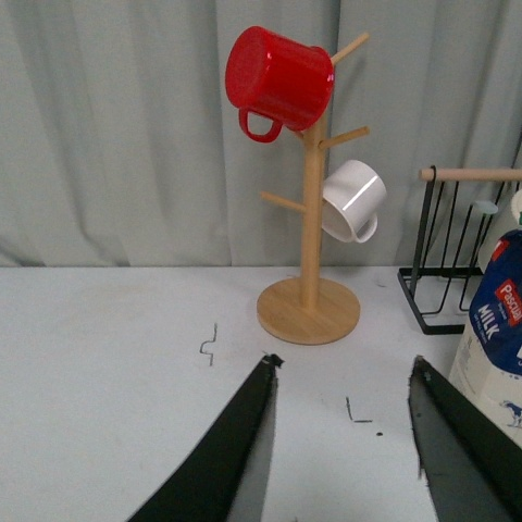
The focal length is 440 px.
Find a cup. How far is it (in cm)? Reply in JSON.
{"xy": [280, 78], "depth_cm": 33.7}
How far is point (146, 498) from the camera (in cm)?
33.2
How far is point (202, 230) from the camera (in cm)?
57.5
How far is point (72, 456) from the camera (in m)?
0.361
